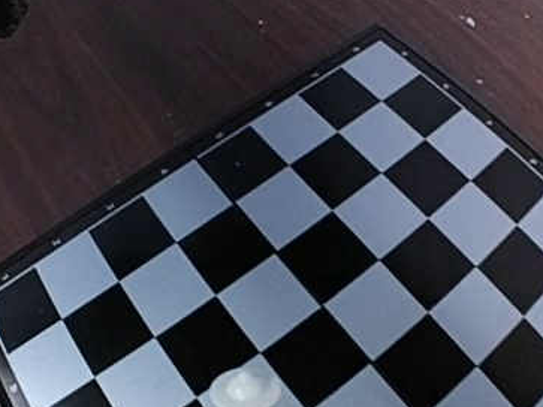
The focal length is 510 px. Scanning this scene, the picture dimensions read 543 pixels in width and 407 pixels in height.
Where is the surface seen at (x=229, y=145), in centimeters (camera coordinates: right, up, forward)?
(-2.1, 2.9, 25.1)

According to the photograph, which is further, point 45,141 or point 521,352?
point 45,141

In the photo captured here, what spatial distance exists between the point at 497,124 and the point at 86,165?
22.5 cm

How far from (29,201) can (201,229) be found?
10.6 cm

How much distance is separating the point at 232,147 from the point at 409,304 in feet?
0.372

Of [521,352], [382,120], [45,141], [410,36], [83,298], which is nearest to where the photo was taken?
[521,352]

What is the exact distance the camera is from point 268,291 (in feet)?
0.702

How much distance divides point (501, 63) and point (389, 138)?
11.2cm

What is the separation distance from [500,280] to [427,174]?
2.44 inches

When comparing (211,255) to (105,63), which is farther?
(105,63)

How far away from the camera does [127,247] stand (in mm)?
227

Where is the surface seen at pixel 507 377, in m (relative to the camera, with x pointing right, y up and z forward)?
(0.099, -0.074, 0.189)

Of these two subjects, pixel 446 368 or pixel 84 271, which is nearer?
pixel 446 368

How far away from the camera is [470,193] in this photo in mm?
232

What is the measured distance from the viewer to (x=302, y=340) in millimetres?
203

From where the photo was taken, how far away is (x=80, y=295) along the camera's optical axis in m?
0.216

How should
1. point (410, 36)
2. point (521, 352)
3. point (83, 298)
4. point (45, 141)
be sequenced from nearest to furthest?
1. point (521, 352)
2. point (83, 298)
3. point (45, 141)
4. point (410, 36)

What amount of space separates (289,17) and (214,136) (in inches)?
4.55

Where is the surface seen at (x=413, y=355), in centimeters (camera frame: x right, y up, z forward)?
(5.8, -6.2, 19.7)

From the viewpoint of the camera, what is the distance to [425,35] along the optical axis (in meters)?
0.305

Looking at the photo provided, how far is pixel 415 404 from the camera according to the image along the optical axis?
0.188m

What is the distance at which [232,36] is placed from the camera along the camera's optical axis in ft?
1.019

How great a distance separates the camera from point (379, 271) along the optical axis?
216 mm
